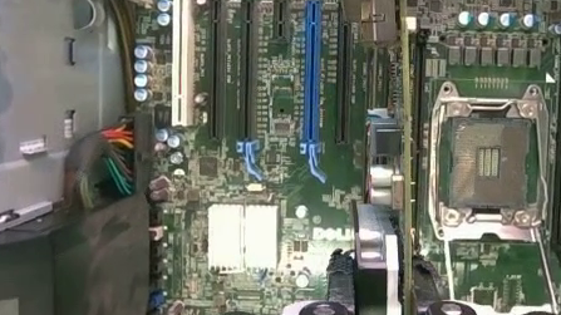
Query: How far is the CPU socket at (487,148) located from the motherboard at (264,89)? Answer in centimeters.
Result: 14.9 cm
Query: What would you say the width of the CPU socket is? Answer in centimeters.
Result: 7.5 cm
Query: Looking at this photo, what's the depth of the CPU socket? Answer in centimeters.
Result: 32.0 cm
